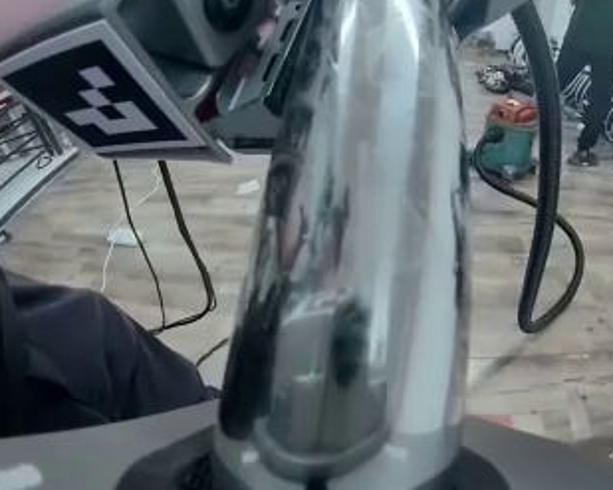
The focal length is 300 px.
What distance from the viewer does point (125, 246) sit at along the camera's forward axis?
1494mm

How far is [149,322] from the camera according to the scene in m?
1.136

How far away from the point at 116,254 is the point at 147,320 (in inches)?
21.28

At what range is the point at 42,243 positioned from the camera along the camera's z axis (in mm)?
1642

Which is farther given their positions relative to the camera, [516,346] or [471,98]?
[471,98]

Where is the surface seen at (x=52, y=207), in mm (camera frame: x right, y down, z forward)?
(-1985, -291, 1959)

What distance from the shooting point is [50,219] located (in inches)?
72.59

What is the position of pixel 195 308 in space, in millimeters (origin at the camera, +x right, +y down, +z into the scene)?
(-451, 256, 1170)

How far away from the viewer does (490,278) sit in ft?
3.556

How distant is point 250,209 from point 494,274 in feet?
4.008

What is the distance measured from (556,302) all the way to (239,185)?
172.4 cm

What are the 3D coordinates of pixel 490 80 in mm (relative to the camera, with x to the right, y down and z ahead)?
(1920, -1741, 2598)

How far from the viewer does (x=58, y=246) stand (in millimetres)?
1582

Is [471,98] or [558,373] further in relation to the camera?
[471,98]

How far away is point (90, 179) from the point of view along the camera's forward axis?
217.5 centimetres

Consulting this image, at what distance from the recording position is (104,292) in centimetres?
127.5

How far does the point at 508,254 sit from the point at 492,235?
133mm

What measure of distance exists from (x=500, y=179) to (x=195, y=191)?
1.831m

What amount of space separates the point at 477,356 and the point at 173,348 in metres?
1.077

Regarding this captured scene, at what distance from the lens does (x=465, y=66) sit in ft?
11.011
